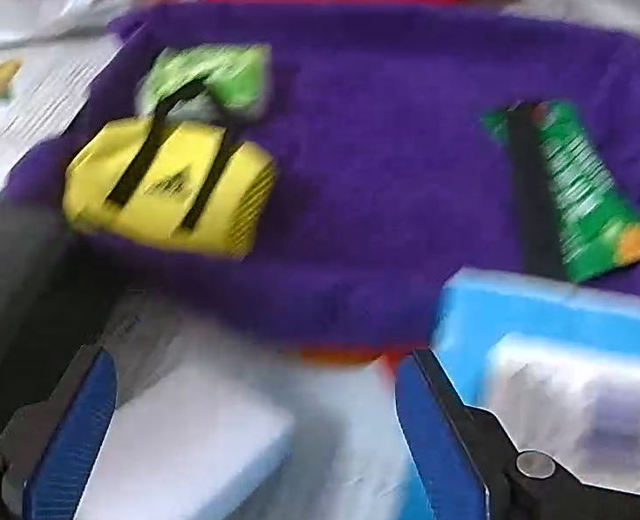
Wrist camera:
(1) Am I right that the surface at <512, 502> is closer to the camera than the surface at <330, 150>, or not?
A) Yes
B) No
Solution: A
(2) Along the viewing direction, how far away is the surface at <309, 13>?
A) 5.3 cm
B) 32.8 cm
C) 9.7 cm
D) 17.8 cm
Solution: B
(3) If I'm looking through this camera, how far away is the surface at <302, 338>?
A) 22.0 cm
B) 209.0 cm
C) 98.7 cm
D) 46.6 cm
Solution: A
